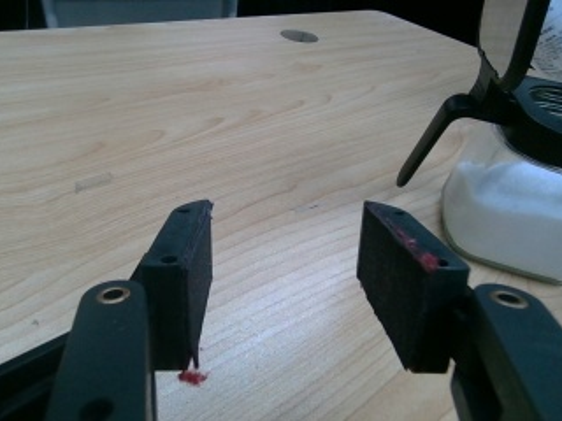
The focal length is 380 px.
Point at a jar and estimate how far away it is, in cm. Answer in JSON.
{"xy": [533, 197], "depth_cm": 18.1}
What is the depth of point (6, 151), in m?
0.235
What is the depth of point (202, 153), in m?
0.260
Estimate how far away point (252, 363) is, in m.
0.152
